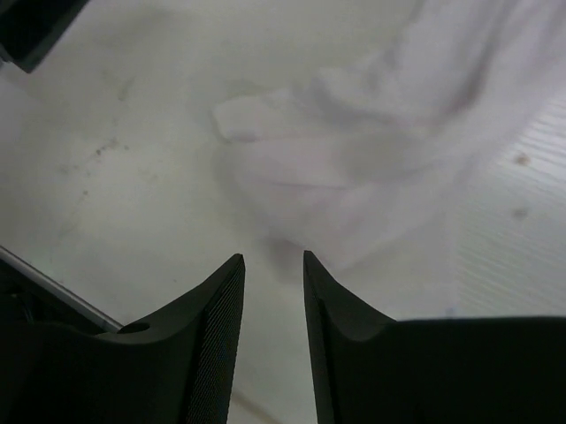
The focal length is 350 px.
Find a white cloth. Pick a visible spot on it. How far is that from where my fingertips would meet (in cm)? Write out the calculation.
Where the fingertips would meet: pixel (272, 260), depth ~ 14.9 cm
White cloth: pixel (348, 159), depth ~ 19.8 cm
Forward = object depth - fingertip depth = 19.8 - 14.9 = 4.9 cm
Right of the fingertips ~ 4.2 cm
Down from the fingertips ~ -5.1 cm
Straight-line distance = sqrt(forward**2 + right**2 + down**2) = sqrt(4.9**2 + 4.2**2 + (-5.1)**2) = 8.2 cm
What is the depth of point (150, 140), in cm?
24.0
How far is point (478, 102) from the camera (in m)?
0.174
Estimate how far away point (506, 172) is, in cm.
17.3
